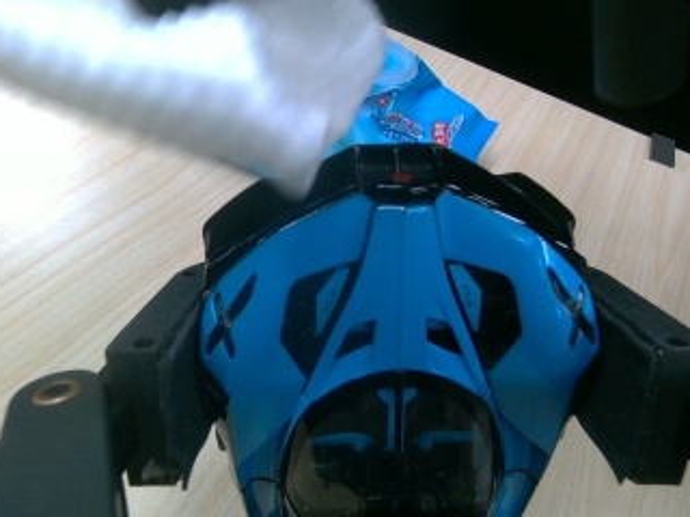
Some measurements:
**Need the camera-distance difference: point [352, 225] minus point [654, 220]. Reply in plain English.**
Looks like -0.29m.

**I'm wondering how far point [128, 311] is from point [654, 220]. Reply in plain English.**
My estimate is 0.37m.

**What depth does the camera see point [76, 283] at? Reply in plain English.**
About 0.24m from the camera.

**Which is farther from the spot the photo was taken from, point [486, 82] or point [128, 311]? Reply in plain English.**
Point [486, 82] is farther.

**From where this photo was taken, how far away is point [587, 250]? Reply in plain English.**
Around 0.32m.

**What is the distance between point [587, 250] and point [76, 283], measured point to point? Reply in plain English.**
Roughly 0.32m in a straight line.

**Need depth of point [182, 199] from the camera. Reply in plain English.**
I'd say 0.29m.

